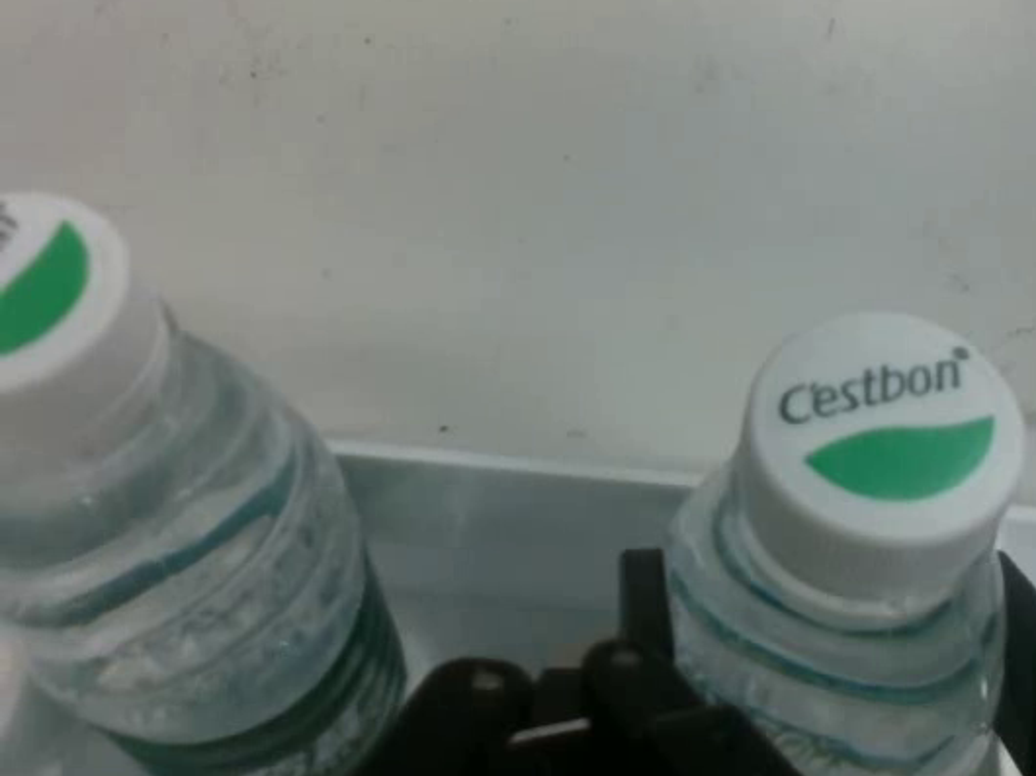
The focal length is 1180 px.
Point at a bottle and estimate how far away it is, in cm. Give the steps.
Pixel: (192, 603)
Opposite edges: (20, 640), (269, 392)
Apparent size = sqrt((269 - 20)^2 + (640 - 392)^2) = 351 px
Actual size ≈ 4.9 cm
Distance from the camera = focal length * actual size / apparent size = 1180 * 4.9 / 351 = 16.5 cm
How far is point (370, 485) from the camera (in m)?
0.265
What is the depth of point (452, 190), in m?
0.399
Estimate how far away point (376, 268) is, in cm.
38.3
